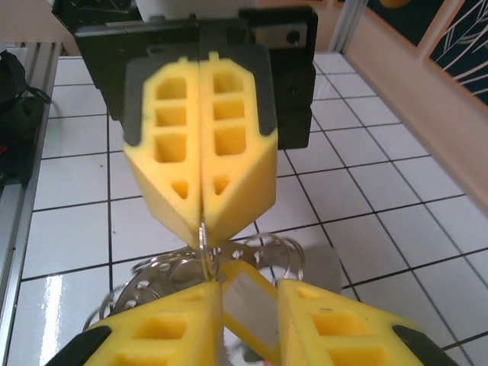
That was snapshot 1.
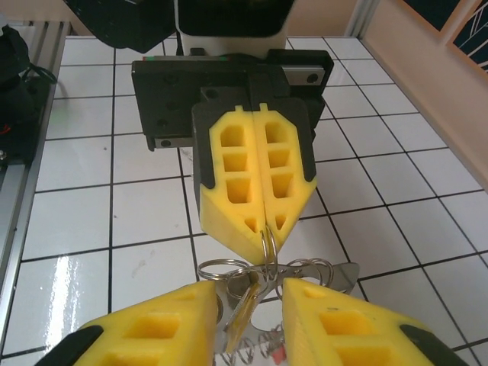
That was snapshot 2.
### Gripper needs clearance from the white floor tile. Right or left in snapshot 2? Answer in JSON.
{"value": "right"}

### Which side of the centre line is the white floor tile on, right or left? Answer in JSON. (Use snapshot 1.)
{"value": "right"}

